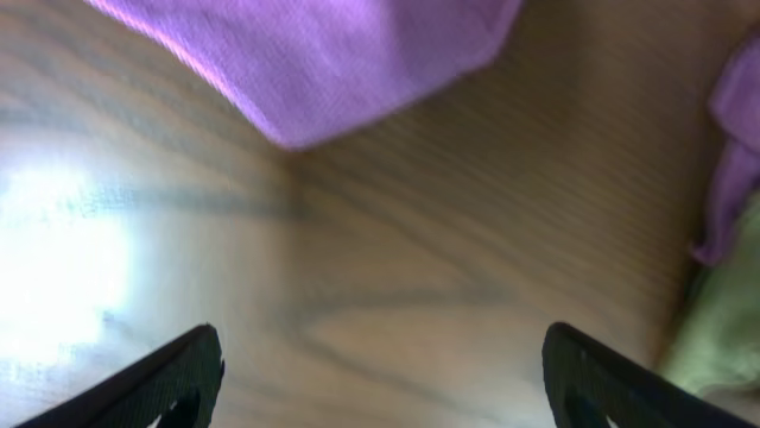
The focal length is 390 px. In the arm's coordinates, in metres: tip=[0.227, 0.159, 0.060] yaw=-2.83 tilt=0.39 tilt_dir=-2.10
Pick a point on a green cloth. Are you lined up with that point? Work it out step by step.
Green cloth: pixel (710, 362)
Where the gripper would land: (326, 266)
Gap right in the image ≈ 0.208 m
Gap up in the image ≈ -0.066 m
Image right, in the arm's axes = (cos(yaw), sin(yaw)) = (cos(-2.83), sin(-2.83)) = (-0.952, -0.307)
Image up, in the arm's axes = (-sin(yaw), cos(yaw)) = (0.307, -0.952)
Move = gap right × image right + gap up × image up = 0.208 × (-0.952, -0.307) + (-0.066) × (0.307, -0.952) = (-0.218, -0.001) m
Target = tip + move = (0.227, 0.159) + (-0.218, -0.001) = (0.009, 0.158) m
Distance to move = √((-0.218)² + (-0.001)²) = 0.218 m
Lined up (within 0.02 m)? 0.218 ≥ 0.02, so no
